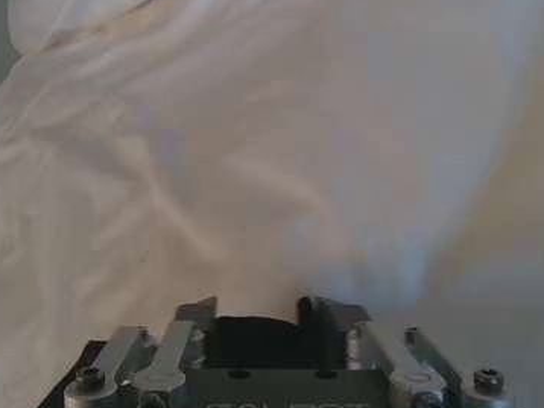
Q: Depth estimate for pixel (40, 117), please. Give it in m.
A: 0.657 metres.
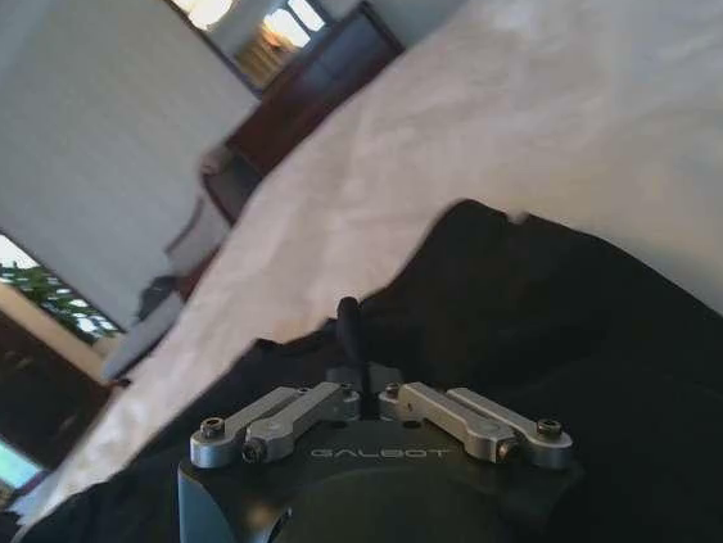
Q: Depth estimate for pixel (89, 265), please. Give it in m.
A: 3.766 metres.
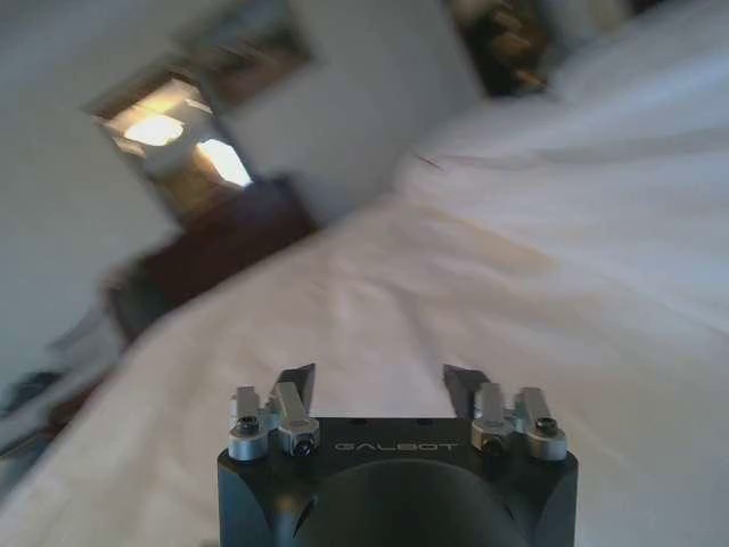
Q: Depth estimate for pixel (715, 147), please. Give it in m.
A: 0.362 metres.
